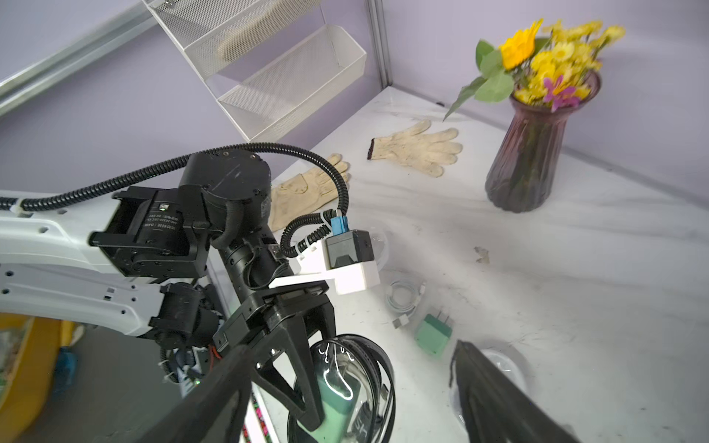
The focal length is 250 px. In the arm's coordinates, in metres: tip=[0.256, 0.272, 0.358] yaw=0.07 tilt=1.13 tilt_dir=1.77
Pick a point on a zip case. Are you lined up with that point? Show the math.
Zip case: at (383, 386)
Going straight down, the gripper lands at: (397, 391)
Error right in the picture ≈ -0.011 m
Error up in the picture ≈ 0.003 m
Picture right, in the arm's axes = (cos(yaw), sin(yaw)) = (cos(0.07), sin(0.07)) = (0.998, 0.070)
Picture up, in the arm's axes = (-sin(yaw), cos(yaw)) = (-0.070, 0.998)
Move = error right × picture right + error up × picture up = -0.011 × (0.998, 0.070) + 0.003 × (-0.070, 0.998) = (-0.011, 0.002) m
Target = tip + move = (0.256, 0.272) + (-0.011, 0.002) = (0.245, 0.274) m
Length of the move = √((-0.011)² + 0.002²) = 0.011 m
Lined up (within 0.02 m)? 0.011 < 0.02, so yes
